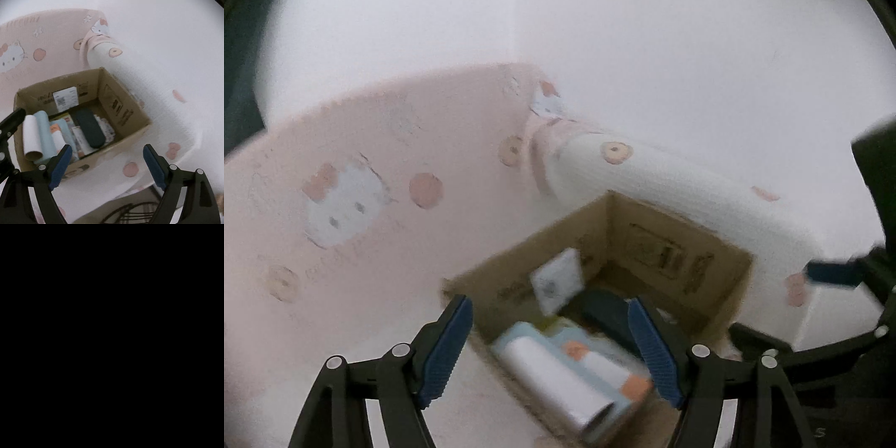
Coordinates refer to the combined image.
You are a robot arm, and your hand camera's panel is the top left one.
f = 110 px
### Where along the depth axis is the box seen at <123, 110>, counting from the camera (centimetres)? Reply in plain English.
I'd estimate 32.2 centimetres.

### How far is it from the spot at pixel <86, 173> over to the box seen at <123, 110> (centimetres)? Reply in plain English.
It's about 25.4 centimetres.

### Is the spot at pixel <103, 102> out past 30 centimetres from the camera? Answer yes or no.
Yes.

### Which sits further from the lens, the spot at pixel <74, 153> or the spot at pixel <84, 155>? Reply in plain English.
the spot at pixel <84, 155>

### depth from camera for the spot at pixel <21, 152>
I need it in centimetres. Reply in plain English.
That's 15.0 centimetres.

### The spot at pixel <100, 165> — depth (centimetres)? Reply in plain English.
The camera is 34.5 centimetres from the spot at pixel <100, 165>.

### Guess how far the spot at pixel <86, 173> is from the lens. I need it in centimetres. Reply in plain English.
It's roughly 32.2 centimetres from the lens.

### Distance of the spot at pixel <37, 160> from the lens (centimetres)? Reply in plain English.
16.8 centimetres or so.

